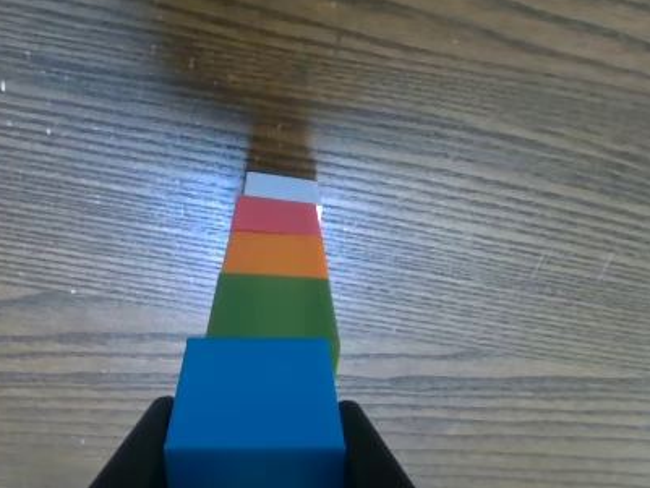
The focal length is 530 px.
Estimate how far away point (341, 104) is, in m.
0.18
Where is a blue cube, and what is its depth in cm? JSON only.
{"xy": [256, 440], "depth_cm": 7.5}
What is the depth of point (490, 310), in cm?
21.8
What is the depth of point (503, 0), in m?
0.17
